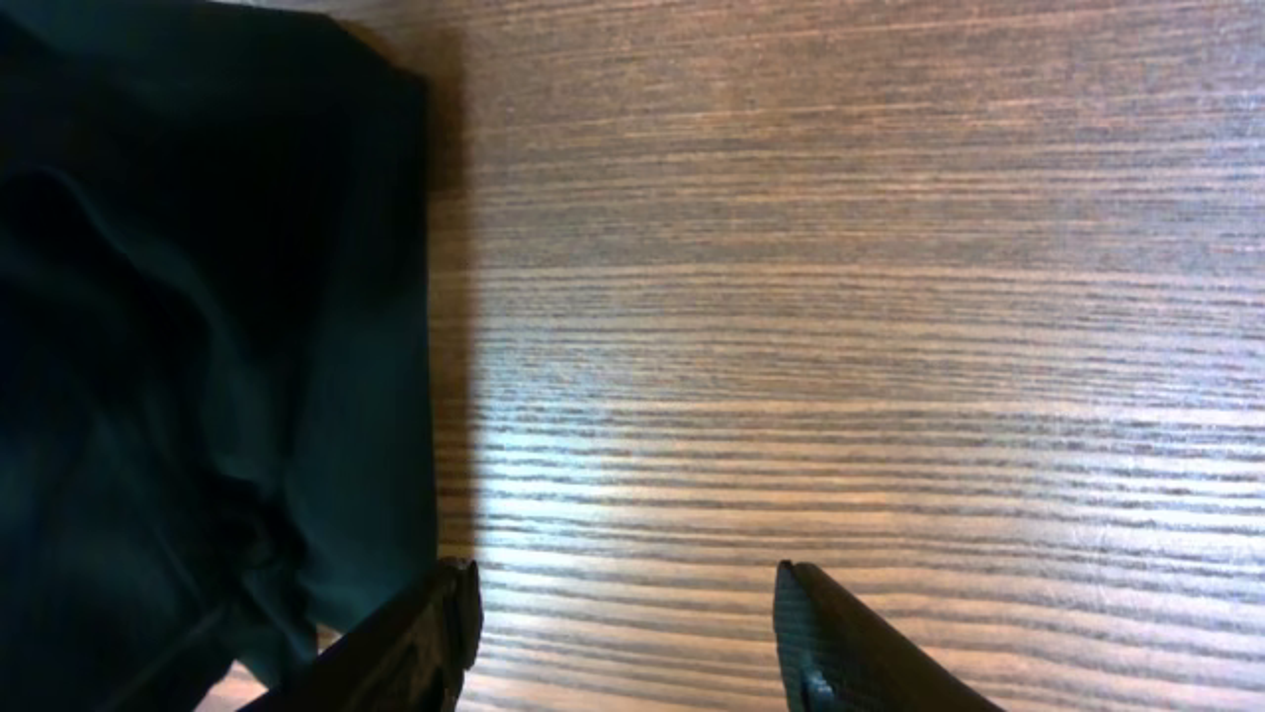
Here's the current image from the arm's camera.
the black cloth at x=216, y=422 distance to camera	7.4 inches
